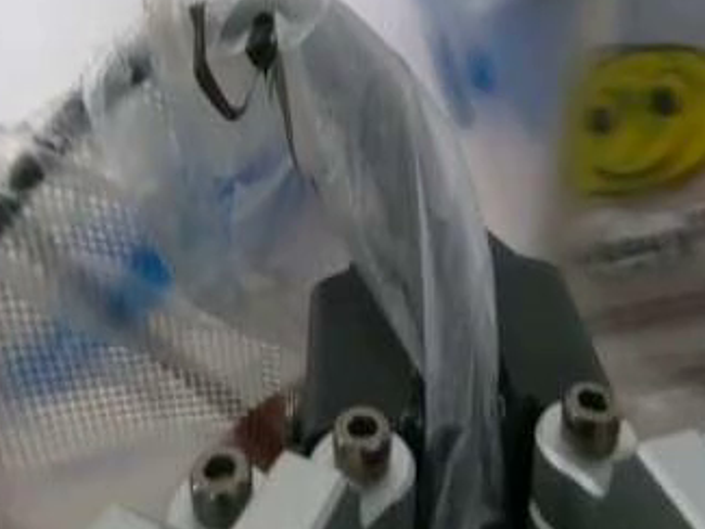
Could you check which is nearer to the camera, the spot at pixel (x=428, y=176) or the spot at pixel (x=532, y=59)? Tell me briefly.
The closer one is the spot at pixel (x=428, y=176).
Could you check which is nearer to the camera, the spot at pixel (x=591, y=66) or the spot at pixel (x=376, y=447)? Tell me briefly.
The closer one is the spot at pixel (x=376, y=447).
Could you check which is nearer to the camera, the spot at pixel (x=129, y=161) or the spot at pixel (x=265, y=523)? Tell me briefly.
The closer one is the spot at pixel (x=265, y=523).
